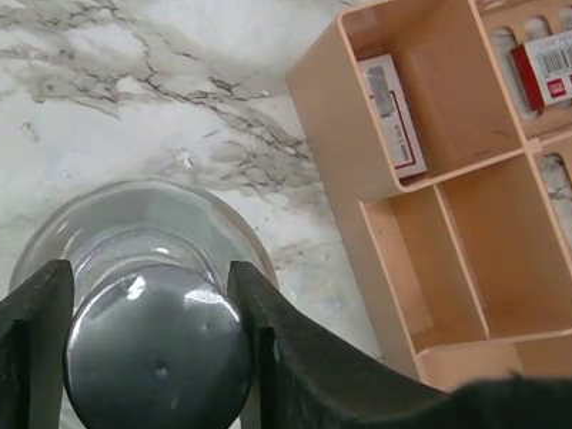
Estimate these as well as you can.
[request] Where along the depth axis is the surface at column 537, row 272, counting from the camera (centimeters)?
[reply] 31.0
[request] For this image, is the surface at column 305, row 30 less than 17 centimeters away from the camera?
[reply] Nope
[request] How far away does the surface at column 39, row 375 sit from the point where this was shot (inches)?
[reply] 4.3
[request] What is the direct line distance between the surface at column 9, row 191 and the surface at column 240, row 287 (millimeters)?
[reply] 232
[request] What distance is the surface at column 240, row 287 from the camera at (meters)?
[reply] 0.132
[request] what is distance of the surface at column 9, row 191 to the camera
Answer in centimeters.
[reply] 31.5
